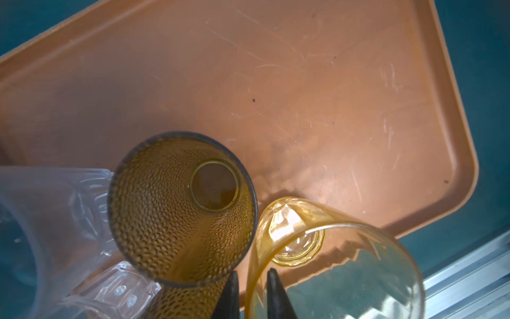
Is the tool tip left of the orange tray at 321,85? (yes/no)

Yes

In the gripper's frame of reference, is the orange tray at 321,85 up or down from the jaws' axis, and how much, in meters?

0.084 meters up

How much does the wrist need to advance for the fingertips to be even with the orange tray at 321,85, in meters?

Roughly 0.110 meters

